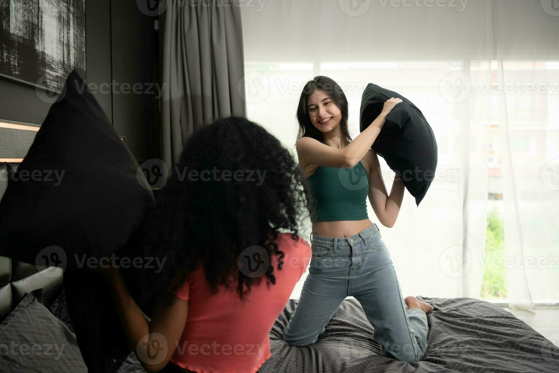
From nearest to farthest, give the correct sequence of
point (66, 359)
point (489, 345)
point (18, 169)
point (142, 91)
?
1. point (18, 169)
2. point (66, 359)
3. point (489, 345)
4. point (142, 91)

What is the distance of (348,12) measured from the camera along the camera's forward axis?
9.81ft

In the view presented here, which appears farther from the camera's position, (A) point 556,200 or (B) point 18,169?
(A) point 556,200

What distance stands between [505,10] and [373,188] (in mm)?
2317

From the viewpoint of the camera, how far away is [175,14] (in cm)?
284

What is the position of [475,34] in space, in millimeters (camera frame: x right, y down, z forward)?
(1598, -1233, 3002)

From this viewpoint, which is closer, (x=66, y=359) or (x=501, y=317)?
(x=66, y=359)

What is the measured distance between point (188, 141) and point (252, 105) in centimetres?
230

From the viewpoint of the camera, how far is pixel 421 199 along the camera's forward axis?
1651 mm

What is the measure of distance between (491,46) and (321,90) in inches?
83.3

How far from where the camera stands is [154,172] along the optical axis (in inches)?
117

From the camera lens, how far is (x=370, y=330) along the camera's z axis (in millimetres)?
1681

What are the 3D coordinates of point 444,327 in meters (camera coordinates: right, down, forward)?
(0.74, 0.63, 1.66)

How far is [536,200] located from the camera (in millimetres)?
3070

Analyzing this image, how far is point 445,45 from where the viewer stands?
3.02m

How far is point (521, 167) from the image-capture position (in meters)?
3.07

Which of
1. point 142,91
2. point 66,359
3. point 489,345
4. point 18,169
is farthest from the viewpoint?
point 142,91

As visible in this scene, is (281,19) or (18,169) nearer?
(18,169)

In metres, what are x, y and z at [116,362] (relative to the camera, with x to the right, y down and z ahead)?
(-0.37, 0.40, 0.83)

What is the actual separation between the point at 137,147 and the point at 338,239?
180 centimetres

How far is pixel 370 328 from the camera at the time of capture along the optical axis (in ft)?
5.60

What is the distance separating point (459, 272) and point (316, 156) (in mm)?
2190

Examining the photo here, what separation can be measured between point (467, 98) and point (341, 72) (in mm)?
1066
